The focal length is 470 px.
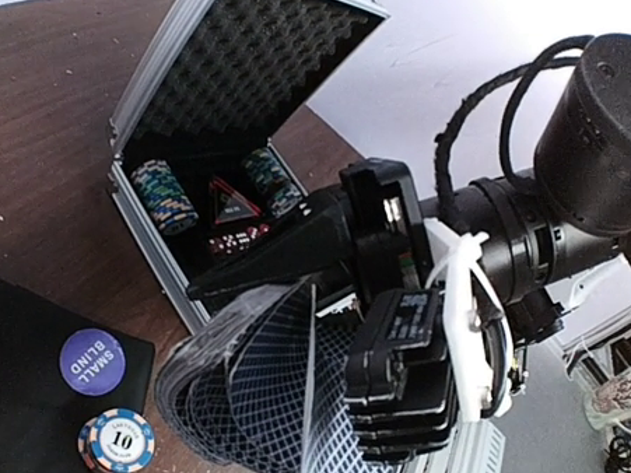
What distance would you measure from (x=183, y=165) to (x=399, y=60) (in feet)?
1.393

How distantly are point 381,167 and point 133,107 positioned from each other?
256 mm

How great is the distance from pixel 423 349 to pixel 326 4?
0.352 meters

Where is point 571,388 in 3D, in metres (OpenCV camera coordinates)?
(0.474, 0.270, 0.747)

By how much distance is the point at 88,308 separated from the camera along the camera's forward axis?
1.071ft

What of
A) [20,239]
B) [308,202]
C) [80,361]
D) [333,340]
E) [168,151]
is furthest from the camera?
[168,151]

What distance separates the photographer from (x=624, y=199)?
142 mm

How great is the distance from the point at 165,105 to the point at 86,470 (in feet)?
0.990

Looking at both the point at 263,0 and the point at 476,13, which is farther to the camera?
the point at 476,13

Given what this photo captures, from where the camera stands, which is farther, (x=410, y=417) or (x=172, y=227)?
(x=172, y=227)

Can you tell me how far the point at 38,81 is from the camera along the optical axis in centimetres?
42.6

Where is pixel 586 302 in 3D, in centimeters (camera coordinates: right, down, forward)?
(49.8, 11.3, 75.8)

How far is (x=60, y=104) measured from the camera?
428 mm

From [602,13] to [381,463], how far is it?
0.695 metres

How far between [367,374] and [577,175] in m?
0.109

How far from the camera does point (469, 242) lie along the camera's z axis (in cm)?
14.7

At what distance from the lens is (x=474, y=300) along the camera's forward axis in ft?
0.433

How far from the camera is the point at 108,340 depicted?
11.86 inches

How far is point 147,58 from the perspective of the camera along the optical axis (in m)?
0.330

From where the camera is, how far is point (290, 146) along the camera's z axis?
0.634 m

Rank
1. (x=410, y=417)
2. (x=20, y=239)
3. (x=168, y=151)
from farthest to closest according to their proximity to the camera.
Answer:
(x=168, y=151), (x=20, y=239), (x=410, y=417)

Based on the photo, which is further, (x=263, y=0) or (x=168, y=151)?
(x=168, y=151)

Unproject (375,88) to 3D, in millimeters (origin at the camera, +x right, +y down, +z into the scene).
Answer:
(99, -242, 744)
